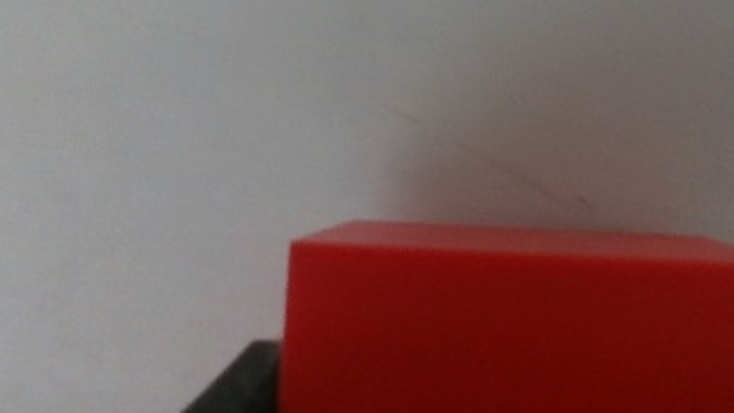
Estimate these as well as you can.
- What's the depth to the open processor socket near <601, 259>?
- The camera can't see the open processor socket from here.
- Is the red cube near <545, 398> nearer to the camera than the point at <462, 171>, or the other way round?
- the red cube near <545, 398>
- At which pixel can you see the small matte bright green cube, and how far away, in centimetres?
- I can't see the small matte bright green cube here.
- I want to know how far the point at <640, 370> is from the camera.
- roughly 10.3 cm
